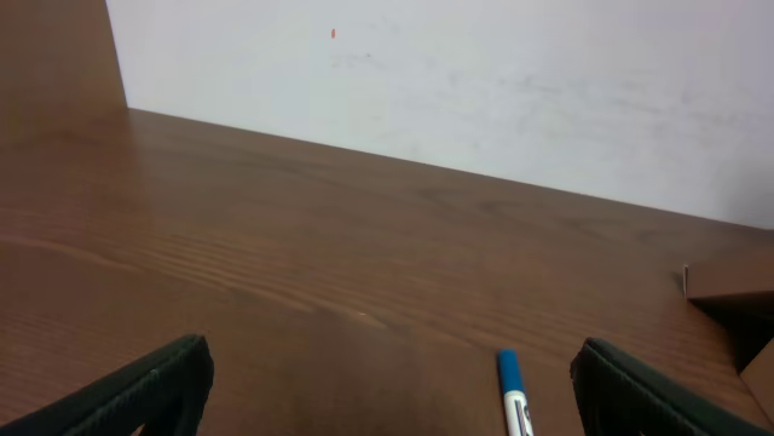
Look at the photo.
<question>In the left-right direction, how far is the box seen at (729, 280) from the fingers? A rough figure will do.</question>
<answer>right by 33 cm</answer>
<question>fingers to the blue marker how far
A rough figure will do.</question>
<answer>21 cm</answer>
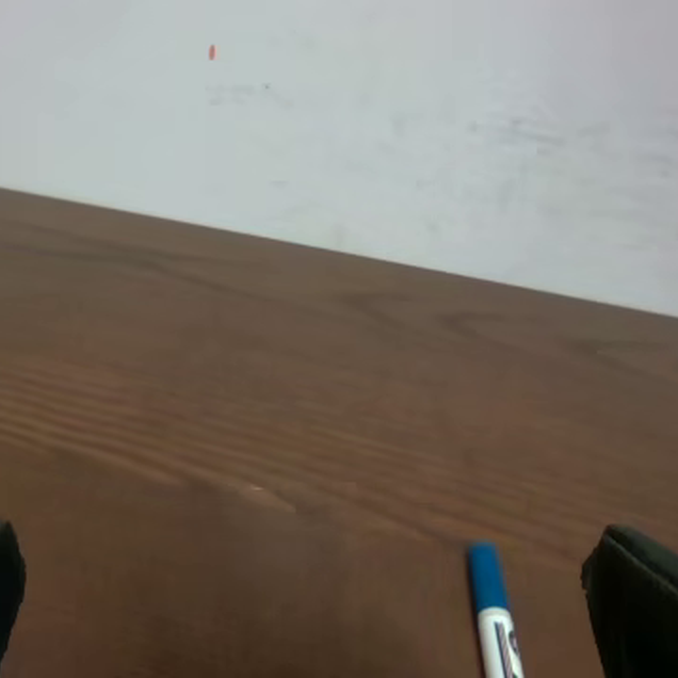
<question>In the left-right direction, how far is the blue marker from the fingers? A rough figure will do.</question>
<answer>right by 8 cm</answer>
